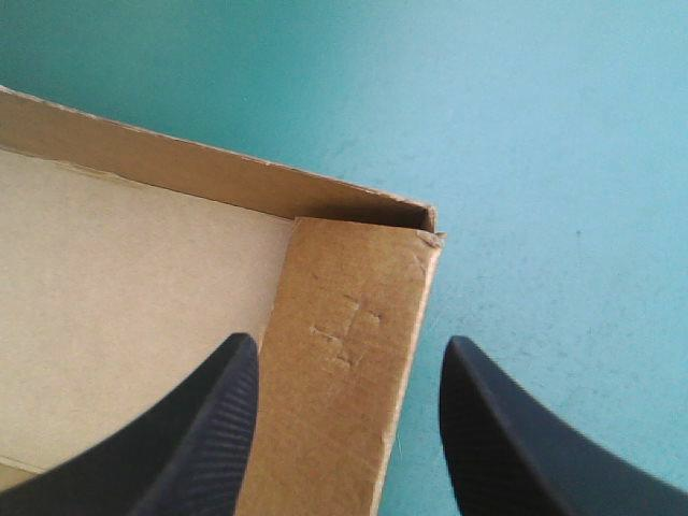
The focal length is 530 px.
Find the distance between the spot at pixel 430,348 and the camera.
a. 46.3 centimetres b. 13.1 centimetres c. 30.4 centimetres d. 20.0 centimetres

c

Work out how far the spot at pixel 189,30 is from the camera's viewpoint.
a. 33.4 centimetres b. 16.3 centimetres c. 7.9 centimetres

a

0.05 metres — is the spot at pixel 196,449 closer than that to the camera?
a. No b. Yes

a

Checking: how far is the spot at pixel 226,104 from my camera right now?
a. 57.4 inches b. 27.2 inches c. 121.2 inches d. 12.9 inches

d

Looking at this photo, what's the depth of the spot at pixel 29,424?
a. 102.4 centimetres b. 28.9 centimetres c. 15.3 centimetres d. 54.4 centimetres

b

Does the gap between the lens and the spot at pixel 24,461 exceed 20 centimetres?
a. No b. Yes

b

